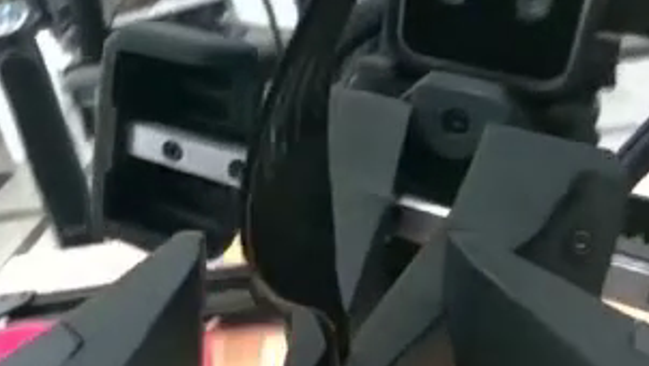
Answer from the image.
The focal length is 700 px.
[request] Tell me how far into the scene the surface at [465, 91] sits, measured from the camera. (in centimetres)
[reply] ~16.8 cm
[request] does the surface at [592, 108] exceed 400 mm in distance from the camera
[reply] no
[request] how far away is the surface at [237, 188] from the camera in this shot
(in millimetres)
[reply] ~178 mm
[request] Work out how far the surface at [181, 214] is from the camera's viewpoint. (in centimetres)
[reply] ~19.6 cm
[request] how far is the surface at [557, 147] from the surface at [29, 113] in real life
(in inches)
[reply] ~71.5 in
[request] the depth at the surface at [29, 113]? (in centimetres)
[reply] ~175.4 cm
